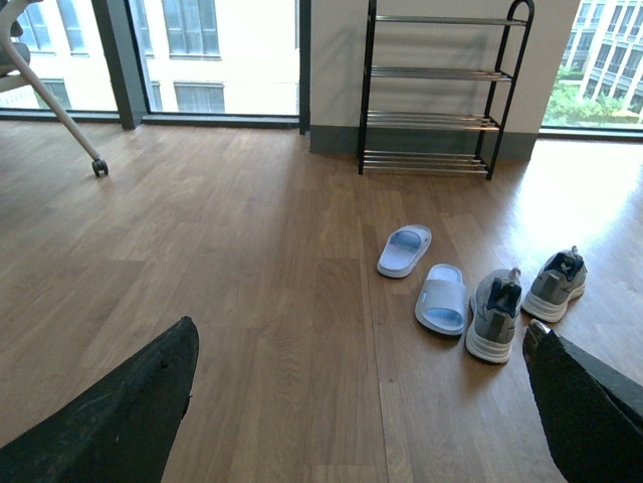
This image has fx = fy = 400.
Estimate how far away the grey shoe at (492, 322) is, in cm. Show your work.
Actual size ~ 16.8 cm
Endpoints: (488, 360), (500, 270)
Apparent size = sqrt((500 - 488)**2 + (360 - 270)**2) = 91 px
Depth = focal length * actual size / apparent size = 400 * 16.8 / 91 = 73.8 cm
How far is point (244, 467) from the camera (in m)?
0.576
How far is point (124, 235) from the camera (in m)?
1.117
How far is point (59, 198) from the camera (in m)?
1.308
